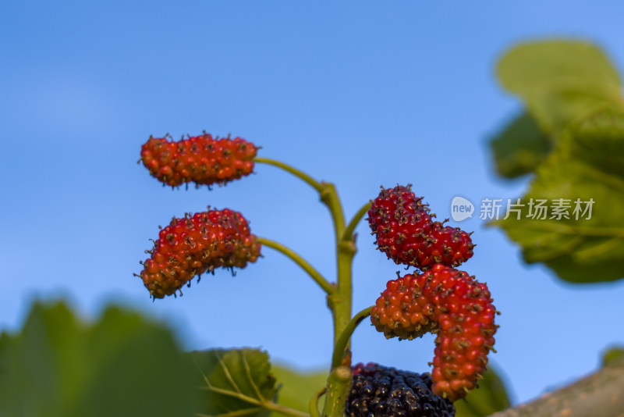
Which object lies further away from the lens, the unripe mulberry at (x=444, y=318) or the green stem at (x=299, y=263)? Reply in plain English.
The more distant is the green stem.
